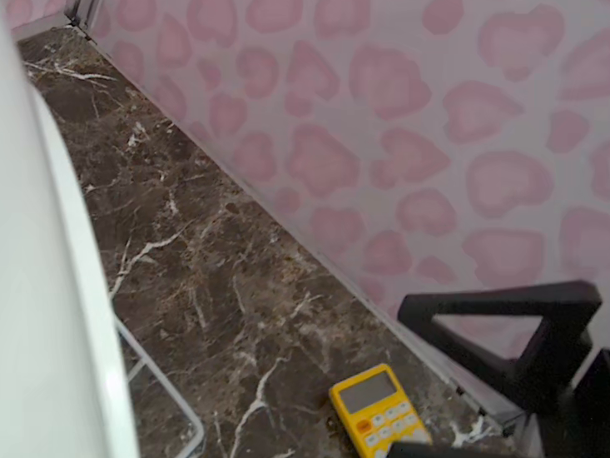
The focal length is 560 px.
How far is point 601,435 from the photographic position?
29.1cm

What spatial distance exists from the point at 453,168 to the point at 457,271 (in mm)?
116

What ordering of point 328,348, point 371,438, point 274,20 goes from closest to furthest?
point 371,438, point 328,348, point 274,20

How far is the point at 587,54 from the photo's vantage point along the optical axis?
601 millimetres

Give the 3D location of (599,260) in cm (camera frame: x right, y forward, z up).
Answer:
(26.4, 67.5, -2.9)

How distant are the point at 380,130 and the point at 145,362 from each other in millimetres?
369

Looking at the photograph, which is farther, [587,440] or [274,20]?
[274,20]

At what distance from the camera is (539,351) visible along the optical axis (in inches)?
12.64

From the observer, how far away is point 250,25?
685mm

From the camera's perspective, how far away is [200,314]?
1.784 feet

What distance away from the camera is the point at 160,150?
25.24 inches

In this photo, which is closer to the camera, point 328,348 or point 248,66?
point 328,348

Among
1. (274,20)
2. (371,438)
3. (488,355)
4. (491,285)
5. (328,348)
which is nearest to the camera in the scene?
(488,355)

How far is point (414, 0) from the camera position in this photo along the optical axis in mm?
621

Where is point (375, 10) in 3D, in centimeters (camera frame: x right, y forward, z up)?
(6.2, 63.6, 21.0)

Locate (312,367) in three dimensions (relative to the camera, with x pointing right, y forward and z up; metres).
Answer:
(0.001, 0.592, -0.129)

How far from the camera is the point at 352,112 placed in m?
0.69

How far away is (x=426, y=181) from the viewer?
69.7 centimetres

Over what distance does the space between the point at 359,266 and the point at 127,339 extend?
370mm

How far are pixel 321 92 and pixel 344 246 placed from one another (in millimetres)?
186

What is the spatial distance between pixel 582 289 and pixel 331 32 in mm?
422

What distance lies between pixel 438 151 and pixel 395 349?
0.20 m
